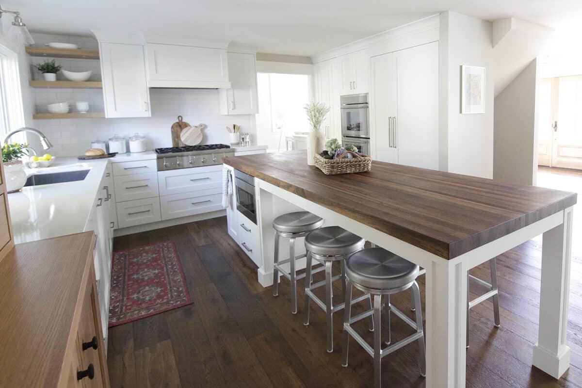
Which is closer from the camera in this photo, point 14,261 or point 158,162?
point 14,261

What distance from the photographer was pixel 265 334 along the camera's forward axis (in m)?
2.23

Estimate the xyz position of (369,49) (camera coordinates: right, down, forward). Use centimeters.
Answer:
(113, -209, 516)

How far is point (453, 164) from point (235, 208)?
2.68 m

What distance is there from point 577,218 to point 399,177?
3.57 metres

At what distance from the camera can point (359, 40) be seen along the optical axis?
17.2ft

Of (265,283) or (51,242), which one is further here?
(265,283)

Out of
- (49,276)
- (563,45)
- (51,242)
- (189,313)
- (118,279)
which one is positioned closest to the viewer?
(49,276)

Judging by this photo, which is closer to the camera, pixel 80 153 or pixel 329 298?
pixel 329 298

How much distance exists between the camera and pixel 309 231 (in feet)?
7.88

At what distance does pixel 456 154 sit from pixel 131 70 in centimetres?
413

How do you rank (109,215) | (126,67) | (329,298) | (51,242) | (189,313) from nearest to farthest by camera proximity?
(51,242) < (329,298) < (189,313) < (109,215) < (126,67)

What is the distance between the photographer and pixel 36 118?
406 cm

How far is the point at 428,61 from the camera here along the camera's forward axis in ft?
14.1

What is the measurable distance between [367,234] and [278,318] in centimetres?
124

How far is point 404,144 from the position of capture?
15.8 ft

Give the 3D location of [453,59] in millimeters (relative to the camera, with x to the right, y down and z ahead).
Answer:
(1861, -1539, 4102)

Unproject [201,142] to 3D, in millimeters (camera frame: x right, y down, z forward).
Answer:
(-1331, -764, 5289)

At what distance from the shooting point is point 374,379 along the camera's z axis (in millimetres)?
1705

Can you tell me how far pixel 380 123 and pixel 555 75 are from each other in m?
5.49

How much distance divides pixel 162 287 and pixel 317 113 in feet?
6.13

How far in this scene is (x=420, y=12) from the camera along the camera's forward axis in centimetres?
401

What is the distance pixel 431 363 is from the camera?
1232 mm
